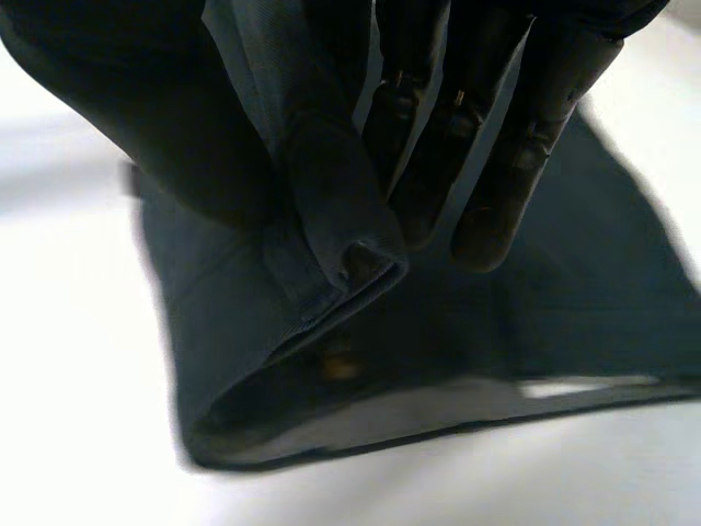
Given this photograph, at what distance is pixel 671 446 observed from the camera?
13.53 inches

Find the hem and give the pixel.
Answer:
(338, 247)

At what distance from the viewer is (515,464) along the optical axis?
0.33m
